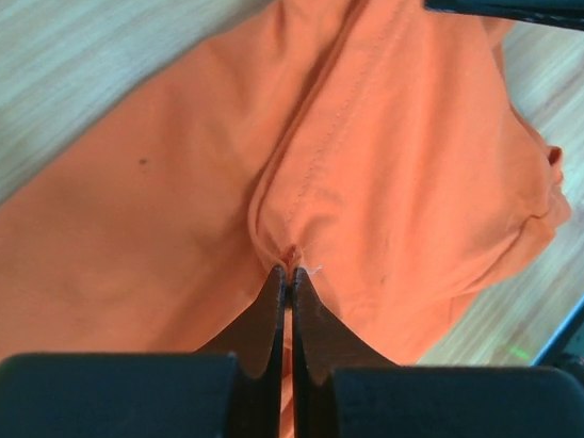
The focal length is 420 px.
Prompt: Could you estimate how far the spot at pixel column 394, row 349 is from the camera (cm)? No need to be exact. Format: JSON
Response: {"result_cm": 24}

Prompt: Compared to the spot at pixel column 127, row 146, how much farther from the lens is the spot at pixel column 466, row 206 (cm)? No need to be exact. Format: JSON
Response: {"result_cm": 9}

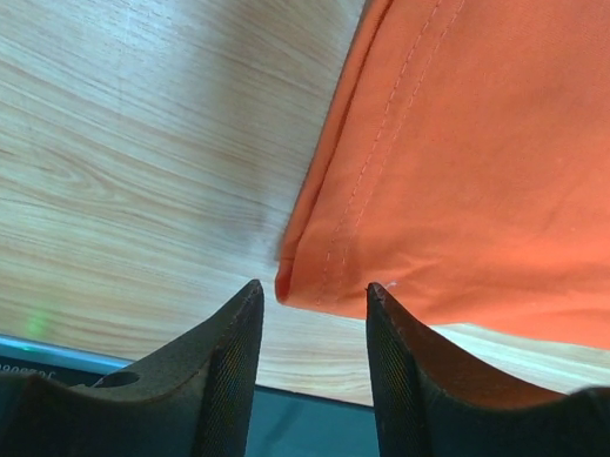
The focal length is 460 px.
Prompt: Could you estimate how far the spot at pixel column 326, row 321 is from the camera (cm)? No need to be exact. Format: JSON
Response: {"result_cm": 19}

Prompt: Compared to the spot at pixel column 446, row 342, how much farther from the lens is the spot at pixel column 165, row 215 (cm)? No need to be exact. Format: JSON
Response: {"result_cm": 5}

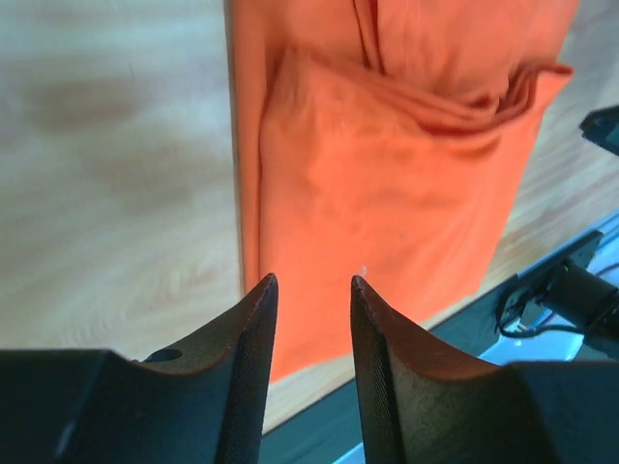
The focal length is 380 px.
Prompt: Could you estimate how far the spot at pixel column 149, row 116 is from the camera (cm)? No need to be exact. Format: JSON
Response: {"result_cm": 14}

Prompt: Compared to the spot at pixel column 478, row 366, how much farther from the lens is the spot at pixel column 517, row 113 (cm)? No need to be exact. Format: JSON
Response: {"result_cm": 15}

